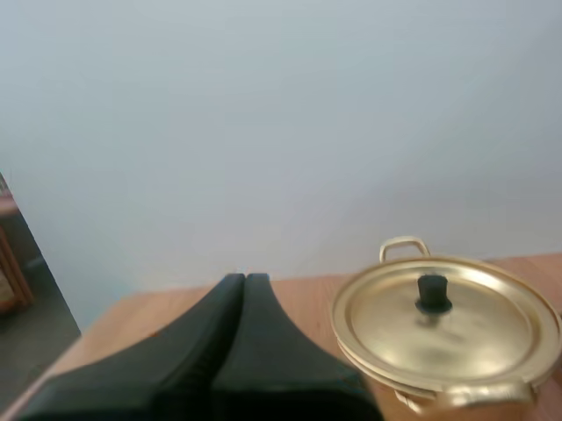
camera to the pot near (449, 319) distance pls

The pot near (449, 319) sits about 261 millimetres away.

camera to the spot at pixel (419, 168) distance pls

The spot at pixel (419, 168) sits about 444 millimetres away.

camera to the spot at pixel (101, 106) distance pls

The spot at pixel (101, 106) sits about 455 millimetres away.

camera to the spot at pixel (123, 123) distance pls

The spot at pixel (123, 123) sits about 462 millimetres away.

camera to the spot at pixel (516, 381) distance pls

The spot at pixel (516, 381) sits about 182 millimetres away.

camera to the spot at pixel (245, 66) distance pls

The spot at pixel (245, 66) sits about 421 millimetres away.

